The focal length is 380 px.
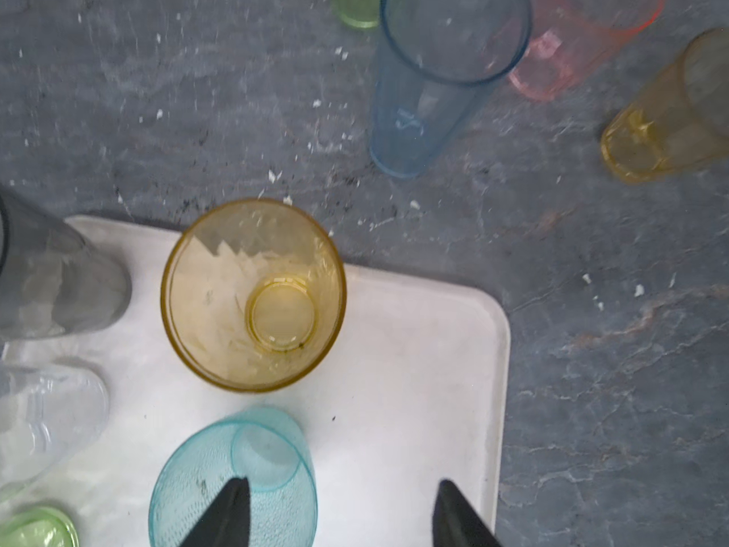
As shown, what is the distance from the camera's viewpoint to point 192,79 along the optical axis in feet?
1.093

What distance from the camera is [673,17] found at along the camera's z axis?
15.94 inches

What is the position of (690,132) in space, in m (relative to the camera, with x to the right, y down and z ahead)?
(0.226, -0.092, 0.283)

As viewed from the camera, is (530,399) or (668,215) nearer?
(530,399)

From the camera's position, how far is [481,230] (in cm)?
34.2

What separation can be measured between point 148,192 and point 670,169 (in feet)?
1.408

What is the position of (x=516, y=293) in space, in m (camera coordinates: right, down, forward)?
(0.129, 0.016, 0.335)

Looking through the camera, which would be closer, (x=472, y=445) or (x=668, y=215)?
(x=472, y=445)

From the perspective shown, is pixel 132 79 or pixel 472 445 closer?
pixel 472 445

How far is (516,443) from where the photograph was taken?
1.030ft

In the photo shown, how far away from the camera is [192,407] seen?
286 mm

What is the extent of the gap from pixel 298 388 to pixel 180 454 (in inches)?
4.89

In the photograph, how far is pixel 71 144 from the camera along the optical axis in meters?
0.311

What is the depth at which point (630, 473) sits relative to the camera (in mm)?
321

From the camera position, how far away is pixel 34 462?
19.8 centimetres

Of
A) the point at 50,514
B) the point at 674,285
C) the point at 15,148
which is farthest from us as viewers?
the point at 674,285

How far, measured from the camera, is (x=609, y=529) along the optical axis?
0.311m

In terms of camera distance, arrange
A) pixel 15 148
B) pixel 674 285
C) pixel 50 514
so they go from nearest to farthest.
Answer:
1. pixel 50 514
2. pixel 15 148
3. pixel 674 285

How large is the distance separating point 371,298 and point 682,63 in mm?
267

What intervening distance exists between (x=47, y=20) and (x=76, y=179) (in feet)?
0.480

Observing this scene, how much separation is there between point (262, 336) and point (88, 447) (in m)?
0.148

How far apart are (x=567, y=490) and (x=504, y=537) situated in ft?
0.201

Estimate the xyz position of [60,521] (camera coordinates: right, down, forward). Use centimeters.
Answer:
(-21.6, 16.5, 25.5)
